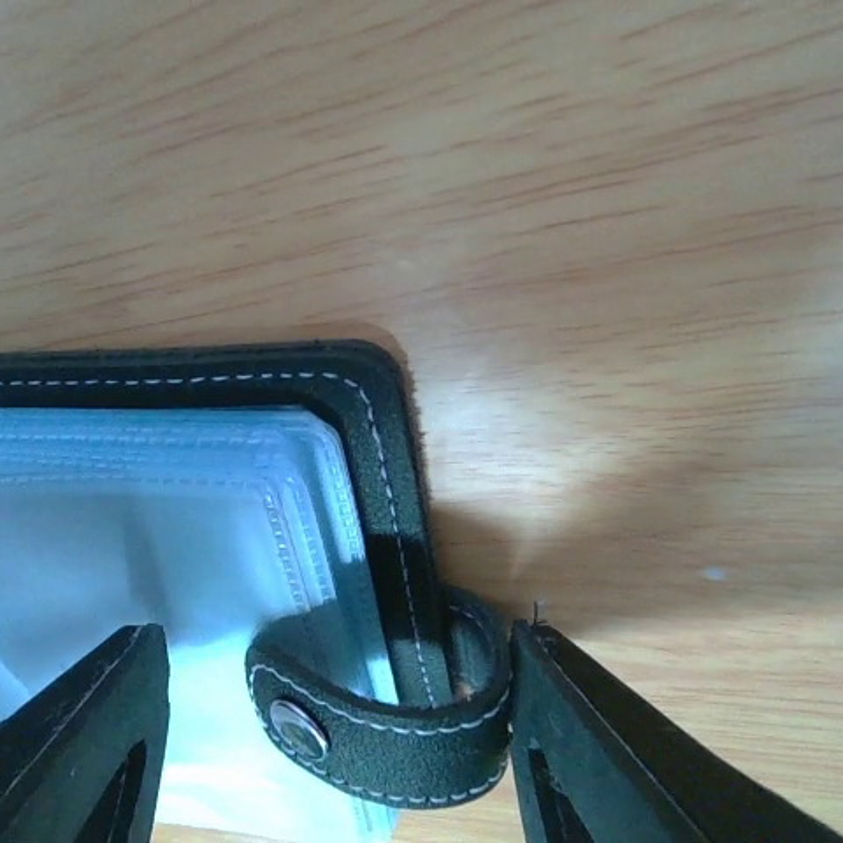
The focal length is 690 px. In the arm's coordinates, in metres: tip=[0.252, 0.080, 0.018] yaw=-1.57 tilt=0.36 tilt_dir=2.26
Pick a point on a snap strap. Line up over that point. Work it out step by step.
Snap strap: pixel (380, 719)
Where the gripper would land: (336, 661)
Gap right in the image ≈ 0.008 m
Gap up in the image ≈ 0.006 m (measured in the arm's xy plane; from this camera angle, the point appears below the landing spot)
Image right, in the arm's axes = (cos(yaw), sin(yaw)) = (cos(-1.57), sin(-1.57)) = (0.001, -1.000)
Image up, in the arm's axes = (-sin(yaw), cos(yaw)) = (1.000, 0.001)
Move = gap right · image right + gap up · image up = 0.008 · (0.001, -1.000) + 0.006 · (1.000, 0.001) = (0.006, -0.008) m
Target = tip + move = (0.252, 0.080) + (0.006, -0.008) = (0.258, 0.072) m
Length of the move = √(0.006² + (-0.008)²) = 0.010 m
Lined up before the move (within 0.02 m)? 0.010 < 0.02, so yes
